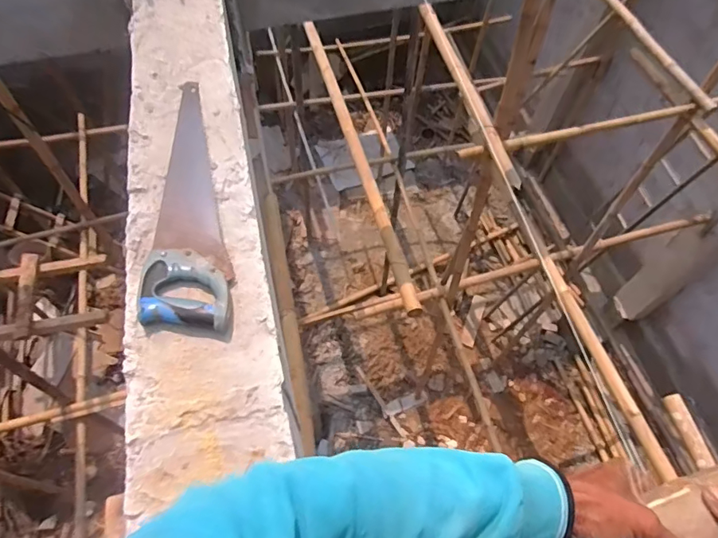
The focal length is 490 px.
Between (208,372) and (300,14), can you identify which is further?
(300,14)

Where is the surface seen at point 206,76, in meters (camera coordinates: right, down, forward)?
(-0.295, -0.374, 0.957)

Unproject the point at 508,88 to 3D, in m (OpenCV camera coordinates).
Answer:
(0.636, -0.768, 2.107)

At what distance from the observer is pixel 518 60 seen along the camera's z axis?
200.7 cm

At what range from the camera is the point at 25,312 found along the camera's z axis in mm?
1779

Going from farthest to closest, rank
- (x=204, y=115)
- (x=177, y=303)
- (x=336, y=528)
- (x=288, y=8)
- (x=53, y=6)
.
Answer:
(x=288, y=8)
(x=53, y=6)
(x=204, y=115)
(x=177, y=303)
(x=336, y=528)

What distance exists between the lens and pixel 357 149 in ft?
7.812

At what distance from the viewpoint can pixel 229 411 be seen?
0.645 metres

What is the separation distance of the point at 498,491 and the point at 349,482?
0.426 feet

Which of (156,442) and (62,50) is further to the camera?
(62,50)

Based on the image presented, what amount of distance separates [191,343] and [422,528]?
461mm

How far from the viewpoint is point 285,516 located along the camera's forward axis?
297 millimetres

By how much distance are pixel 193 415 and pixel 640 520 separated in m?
0.504

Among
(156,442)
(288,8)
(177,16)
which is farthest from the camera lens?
(288,8)

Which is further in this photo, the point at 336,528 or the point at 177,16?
the point at 177,16

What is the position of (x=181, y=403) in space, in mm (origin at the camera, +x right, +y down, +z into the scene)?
(-236, 178, 655)

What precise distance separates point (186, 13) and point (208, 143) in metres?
0.378

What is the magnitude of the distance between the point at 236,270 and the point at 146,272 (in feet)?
0.418

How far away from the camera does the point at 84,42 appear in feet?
4.405

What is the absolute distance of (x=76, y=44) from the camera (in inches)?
52.22

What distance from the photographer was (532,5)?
5.933 ft

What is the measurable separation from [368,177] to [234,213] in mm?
1511

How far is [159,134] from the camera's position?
887 millimetres
